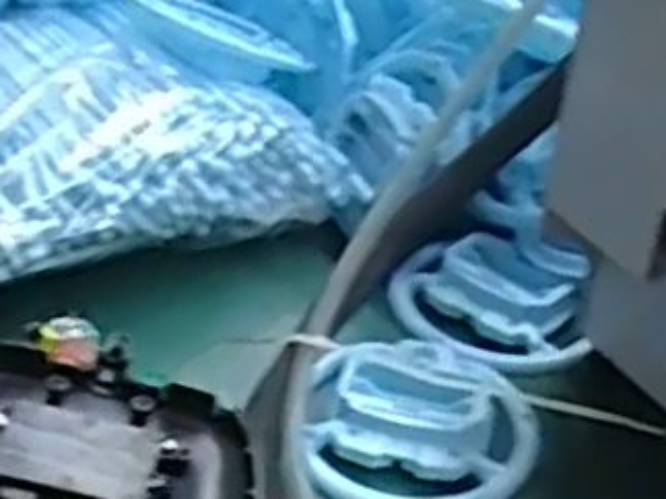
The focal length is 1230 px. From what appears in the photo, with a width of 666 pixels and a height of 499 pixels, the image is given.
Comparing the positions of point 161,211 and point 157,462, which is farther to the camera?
point 161,211

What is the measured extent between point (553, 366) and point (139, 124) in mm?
217

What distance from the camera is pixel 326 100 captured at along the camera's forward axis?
654 mm

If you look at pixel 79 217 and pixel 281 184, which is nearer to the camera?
pixel 79 217

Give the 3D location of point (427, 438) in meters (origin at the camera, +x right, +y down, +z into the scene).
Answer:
(0.037, 0.074, 0.484)

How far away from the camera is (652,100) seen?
41.5 centimetres

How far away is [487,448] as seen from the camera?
19.26 inches

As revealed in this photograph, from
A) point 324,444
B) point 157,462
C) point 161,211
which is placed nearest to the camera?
point 157,462

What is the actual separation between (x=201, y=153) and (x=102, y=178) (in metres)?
0.05

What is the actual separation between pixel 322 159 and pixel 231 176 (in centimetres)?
5.8

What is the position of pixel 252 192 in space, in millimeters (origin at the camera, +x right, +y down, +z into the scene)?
(-38, -27, 593)

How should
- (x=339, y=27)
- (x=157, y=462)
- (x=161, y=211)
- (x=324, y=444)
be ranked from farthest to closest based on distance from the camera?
(x=339, y=27) > (x=161, y=211) > (x=324, y=444) > (x=157, y=462)

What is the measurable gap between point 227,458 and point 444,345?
0.14 metres

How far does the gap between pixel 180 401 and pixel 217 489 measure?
0.04 metres

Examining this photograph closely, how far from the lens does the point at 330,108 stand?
65.2 cm

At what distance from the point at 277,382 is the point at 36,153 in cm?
16.1

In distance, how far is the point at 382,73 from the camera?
0.64 metres

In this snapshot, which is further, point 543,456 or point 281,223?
point 281,223

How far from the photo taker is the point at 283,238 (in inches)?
24.48

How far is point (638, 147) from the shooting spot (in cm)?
43.0

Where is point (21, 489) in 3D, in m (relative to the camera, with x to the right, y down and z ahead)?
(-0.097, 0.075, 0.394)

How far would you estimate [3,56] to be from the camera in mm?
666

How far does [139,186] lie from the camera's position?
1.816 feet
